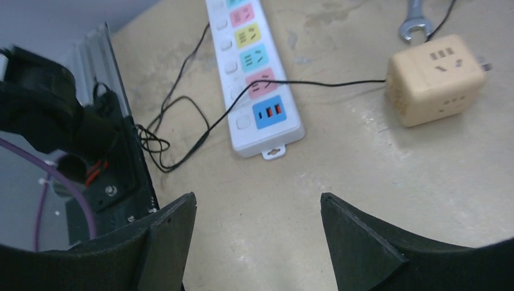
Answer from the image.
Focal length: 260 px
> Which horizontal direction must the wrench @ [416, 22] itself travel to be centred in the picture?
left
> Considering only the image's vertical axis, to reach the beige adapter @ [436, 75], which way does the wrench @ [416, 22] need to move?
down
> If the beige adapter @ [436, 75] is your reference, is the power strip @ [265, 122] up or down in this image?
down
